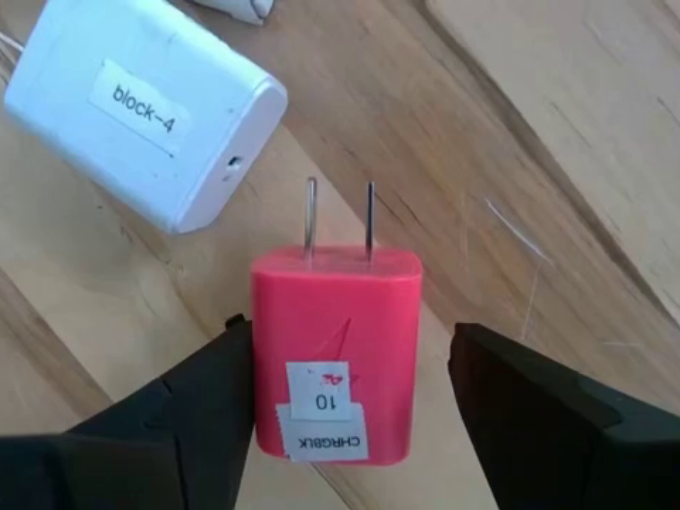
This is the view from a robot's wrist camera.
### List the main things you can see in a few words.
pink charger plug, white block, black gripper fingers, wooden surface

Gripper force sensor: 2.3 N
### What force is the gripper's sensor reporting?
The gripper's sensor is reporting a force of 2.3 N.

### Distance from the point at (x=7, y=20) to the point at (x=482, y=126)? Give it in centimeters.
12.2 cm.

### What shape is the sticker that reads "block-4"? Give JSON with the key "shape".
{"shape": "rectangle"}

### Estimate, in the real 3D scene, the distance from the pink cube @ (x=337, y=353) to the point at (x=493, y=347). Give it in centimeters.
2.9 cm.

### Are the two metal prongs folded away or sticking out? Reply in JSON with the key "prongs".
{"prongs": "sticking out"}

### I want to know how far the white cube @ (x=146, y=121) is from the camera. Give it in centimeters.
8.4 cm.

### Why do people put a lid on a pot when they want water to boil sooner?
A lid keeps the heat and steam in, so the water warms up faster.

### Estimate how far the point at (x=434, y=250) lies from the white cube @ (x=146, y=121) in the physical scene. Give it in centimeters.
7.0 cm.

